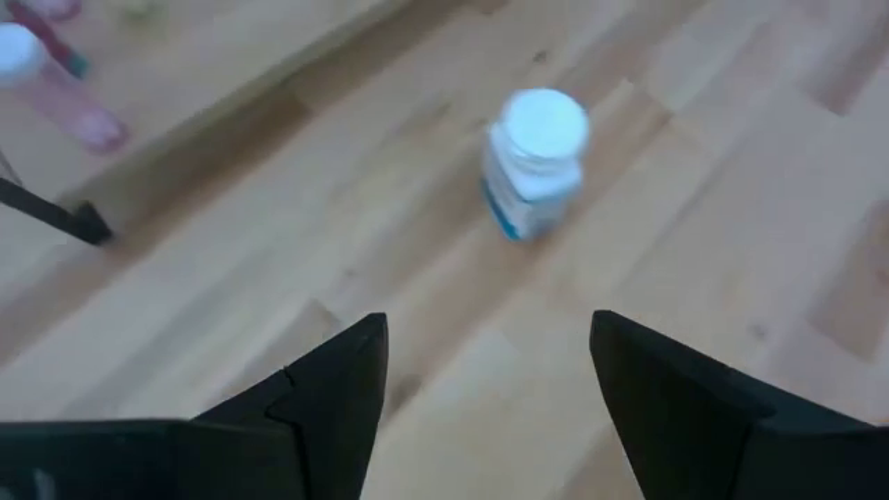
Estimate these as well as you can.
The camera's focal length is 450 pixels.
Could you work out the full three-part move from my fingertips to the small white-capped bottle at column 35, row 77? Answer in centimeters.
left by 19.1 cm; up by 6.2 cm; forward by 11.2 cm
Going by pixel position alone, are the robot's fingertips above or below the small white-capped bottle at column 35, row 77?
below
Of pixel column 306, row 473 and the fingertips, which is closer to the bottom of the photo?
pixel column 306, row 473
